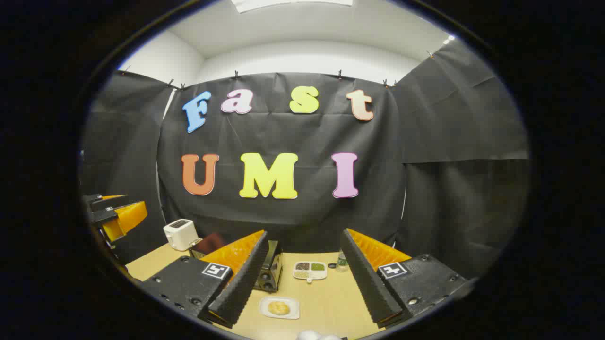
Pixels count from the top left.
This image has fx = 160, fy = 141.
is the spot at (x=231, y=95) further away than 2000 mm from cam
No.
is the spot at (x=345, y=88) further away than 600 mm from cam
Yes.
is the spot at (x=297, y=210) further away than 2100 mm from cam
No.
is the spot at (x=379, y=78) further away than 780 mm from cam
Yes.
